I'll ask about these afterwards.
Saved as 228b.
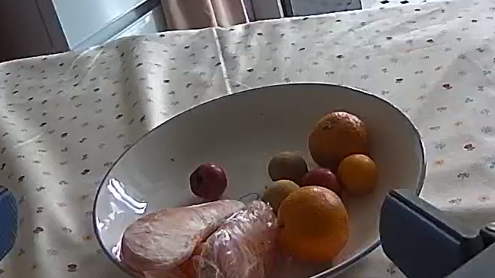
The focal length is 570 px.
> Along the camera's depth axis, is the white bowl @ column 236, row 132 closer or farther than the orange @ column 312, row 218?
farther
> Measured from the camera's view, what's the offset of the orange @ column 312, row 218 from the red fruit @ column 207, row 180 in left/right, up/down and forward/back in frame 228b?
right by 2.1 inches, then down by 0.1 inches, then back by 3.6 inches
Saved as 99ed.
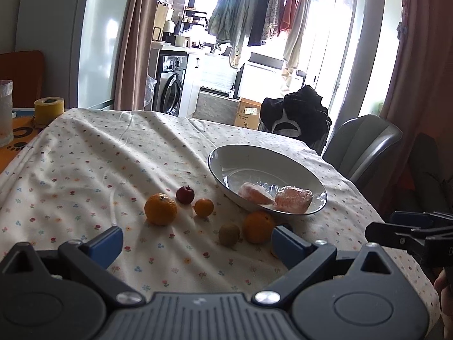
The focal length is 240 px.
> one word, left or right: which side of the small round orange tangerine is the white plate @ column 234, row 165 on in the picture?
right
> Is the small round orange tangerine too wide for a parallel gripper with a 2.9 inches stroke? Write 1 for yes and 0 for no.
0
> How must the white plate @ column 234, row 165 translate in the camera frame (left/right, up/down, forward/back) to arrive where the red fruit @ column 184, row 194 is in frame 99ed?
left by 3.3 inches, then down by 1.7 inches, then back by 4.0 inches
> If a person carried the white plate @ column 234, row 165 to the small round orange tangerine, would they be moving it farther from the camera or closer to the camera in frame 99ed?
closer
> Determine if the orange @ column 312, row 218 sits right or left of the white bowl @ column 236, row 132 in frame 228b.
right
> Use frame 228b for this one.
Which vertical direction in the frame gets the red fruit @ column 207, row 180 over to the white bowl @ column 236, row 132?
up
